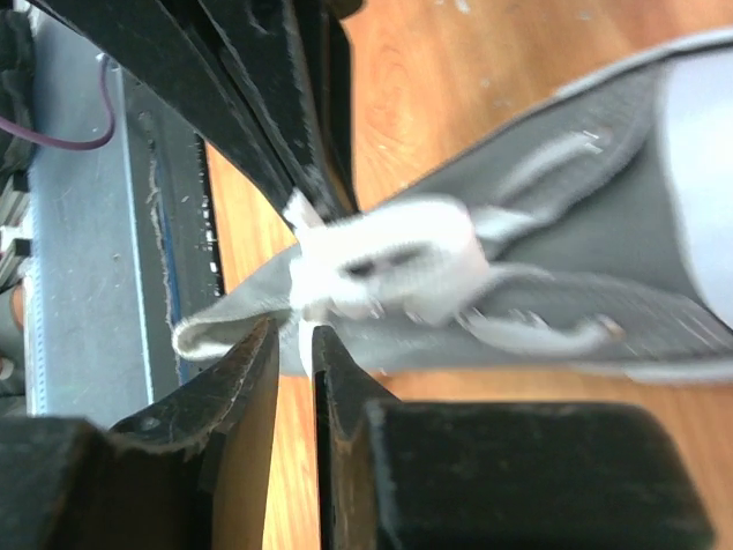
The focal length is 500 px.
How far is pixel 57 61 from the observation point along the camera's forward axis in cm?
65.4

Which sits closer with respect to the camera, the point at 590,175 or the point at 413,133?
the point at 590,175

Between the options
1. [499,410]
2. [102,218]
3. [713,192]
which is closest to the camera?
[499,410]

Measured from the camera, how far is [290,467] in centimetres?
28.1

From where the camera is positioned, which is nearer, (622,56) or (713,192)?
(713,192)

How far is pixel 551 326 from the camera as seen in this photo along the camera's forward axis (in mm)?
133

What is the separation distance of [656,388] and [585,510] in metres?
0.154

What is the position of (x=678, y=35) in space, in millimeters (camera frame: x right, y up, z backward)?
(96, 74, -163)

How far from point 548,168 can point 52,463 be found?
0.139m

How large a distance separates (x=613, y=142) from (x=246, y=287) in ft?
0.525

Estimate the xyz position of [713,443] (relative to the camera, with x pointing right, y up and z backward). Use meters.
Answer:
(0.099, -0.048, -0.153)

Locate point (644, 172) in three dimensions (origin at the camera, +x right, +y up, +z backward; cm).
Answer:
(6.6, 2.5, -12.6)

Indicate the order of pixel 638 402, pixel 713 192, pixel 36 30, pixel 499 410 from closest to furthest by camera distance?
pixel 499 410 < pixel 713 192 < pixel 638 402 < pixel 36 30

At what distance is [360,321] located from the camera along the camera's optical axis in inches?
6.53

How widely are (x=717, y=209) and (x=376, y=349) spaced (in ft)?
0.329

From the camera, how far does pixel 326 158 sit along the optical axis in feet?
0.430

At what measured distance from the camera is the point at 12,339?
0.785 metres

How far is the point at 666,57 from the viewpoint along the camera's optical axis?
5.38 inches

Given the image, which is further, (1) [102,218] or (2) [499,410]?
(1) [102,218]

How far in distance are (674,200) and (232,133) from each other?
0.105 metres

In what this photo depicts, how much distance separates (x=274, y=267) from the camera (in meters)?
0.231

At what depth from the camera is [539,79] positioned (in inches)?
7.55

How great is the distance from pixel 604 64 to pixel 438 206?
112 millimetres
